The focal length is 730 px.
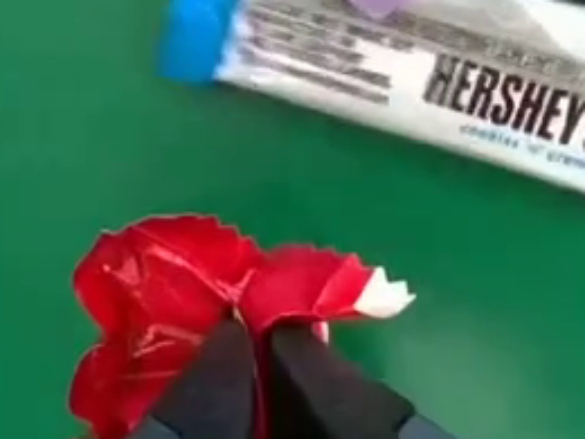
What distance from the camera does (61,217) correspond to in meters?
0.148

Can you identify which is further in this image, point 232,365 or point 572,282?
point 572,282

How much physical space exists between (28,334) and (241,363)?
0.087 m

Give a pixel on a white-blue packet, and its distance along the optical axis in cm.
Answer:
(455, 79), 12.8 cm

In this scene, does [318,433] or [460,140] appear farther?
[460,140]

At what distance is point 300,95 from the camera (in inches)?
5.25

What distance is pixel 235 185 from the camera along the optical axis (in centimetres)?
14.3

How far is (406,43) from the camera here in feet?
0.420

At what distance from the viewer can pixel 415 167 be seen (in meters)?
0.140

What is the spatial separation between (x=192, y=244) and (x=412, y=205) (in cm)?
4.5

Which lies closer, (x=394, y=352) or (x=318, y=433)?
(x=318, y=433)

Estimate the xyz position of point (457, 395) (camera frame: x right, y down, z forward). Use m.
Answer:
(0.032, 0.034, 0.148)

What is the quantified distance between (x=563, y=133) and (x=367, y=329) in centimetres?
5.1

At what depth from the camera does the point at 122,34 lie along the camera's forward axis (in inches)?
5.48

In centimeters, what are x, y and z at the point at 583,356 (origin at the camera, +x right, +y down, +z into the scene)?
(5.4, 2.6, 14.4)

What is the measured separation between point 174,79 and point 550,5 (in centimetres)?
6.6

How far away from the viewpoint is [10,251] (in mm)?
151

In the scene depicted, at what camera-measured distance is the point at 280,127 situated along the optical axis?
14.0cm
